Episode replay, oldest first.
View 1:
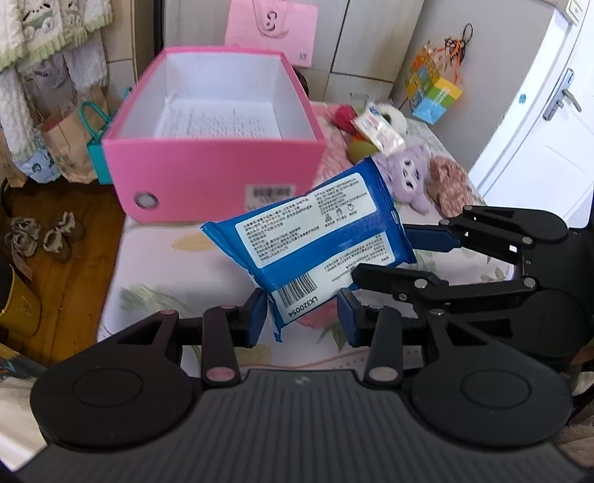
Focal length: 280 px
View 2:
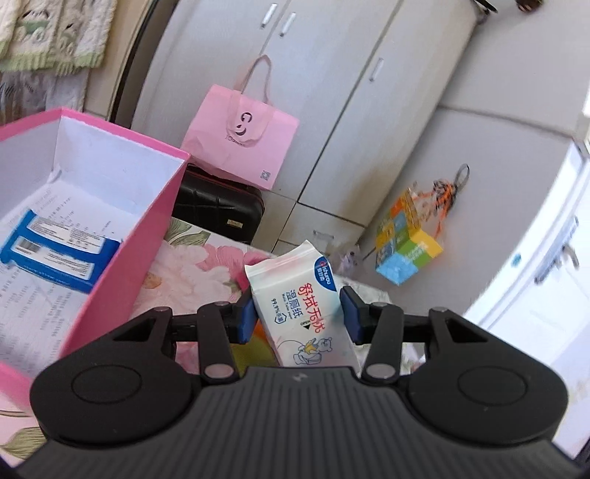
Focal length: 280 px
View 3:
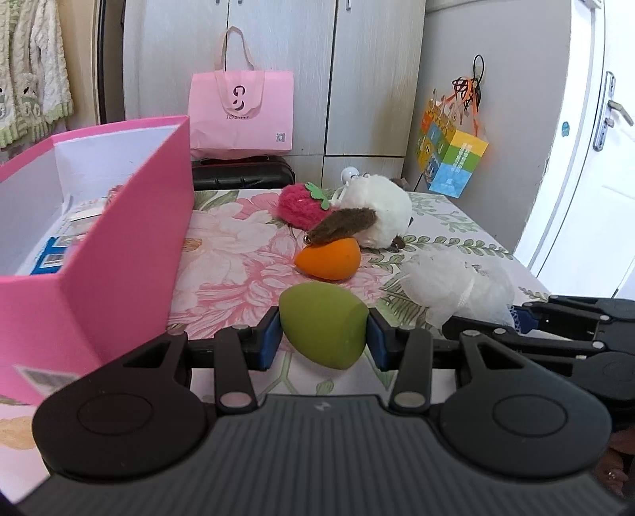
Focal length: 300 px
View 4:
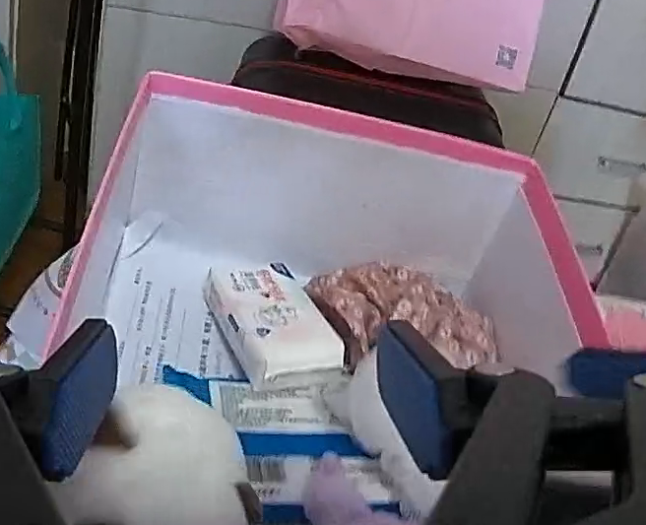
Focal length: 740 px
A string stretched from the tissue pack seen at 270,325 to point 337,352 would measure 3.3cm.
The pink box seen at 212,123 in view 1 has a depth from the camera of 39.7cm.
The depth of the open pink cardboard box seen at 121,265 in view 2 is 13.7cm.
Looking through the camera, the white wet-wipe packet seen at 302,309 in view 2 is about 12.8cm away.
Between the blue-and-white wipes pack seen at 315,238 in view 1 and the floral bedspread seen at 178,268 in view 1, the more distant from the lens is the floral bedspread.
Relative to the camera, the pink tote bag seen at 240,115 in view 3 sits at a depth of 75.7cm.
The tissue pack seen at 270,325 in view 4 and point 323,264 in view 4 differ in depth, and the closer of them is the tissue pack seen at 270,325 in view 4.
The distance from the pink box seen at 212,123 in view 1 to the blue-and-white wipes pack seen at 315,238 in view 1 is 32.3cm.
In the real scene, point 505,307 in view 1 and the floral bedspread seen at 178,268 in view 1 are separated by 26.1cm, point to point.
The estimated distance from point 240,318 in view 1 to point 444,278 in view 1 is 28.3cm.
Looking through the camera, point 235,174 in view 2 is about 79.5cm away.
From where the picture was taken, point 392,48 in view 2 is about 79.7cm away.
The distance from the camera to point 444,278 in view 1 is 30.3cm.
